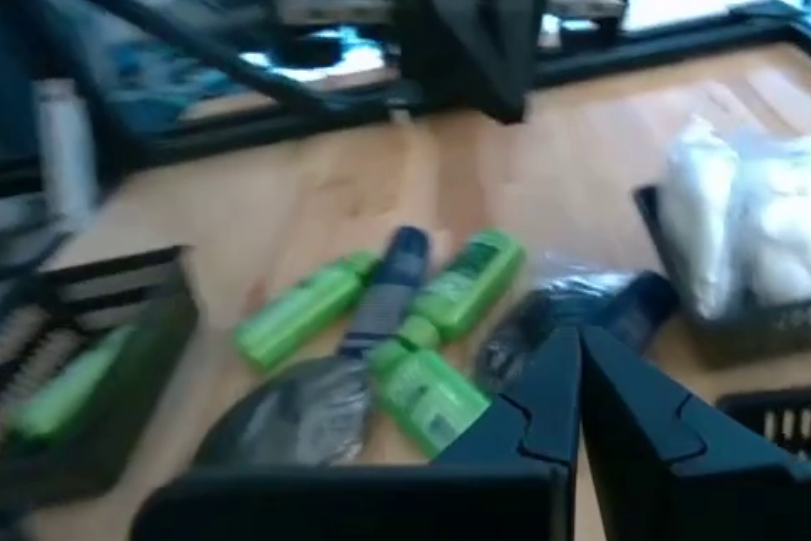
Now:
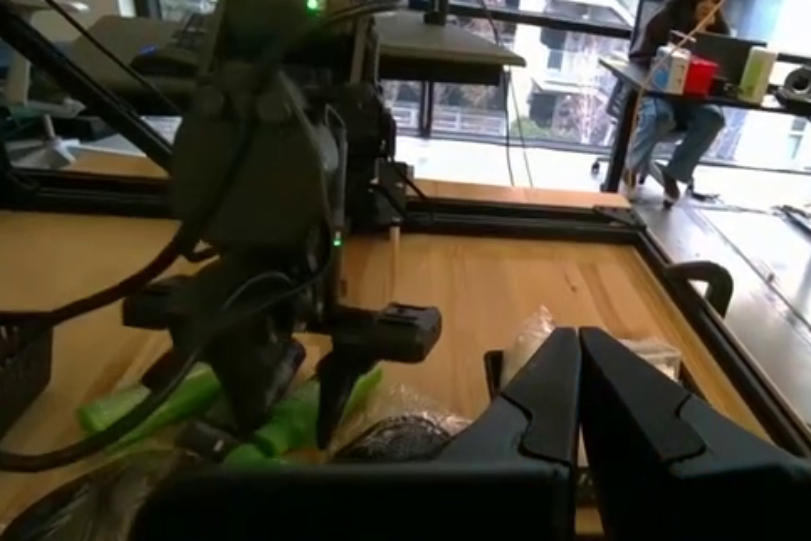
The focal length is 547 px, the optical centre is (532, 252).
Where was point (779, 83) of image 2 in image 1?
out of view
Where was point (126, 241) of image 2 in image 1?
[250, 170]
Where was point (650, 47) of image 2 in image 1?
out of view
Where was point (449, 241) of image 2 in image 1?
[563, 91]
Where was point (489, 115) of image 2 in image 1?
out of view
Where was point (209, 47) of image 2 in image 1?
moved
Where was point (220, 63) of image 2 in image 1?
moved
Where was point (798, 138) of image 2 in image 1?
out of view
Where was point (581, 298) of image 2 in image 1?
[735, 114]
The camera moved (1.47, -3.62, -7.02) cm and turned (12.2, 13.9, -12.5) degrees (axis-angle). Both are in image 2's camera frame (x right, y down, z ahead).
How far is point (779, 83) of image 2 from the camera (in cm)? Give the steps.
Match in image 1: out of view, so can't triangulate
Depth by eye ≈ 249.5 cm
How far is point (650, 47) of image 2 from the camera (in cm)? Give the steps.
Match in image 1: out of view, so can't triangulate
Depth by eye ≈ 250.7 cm
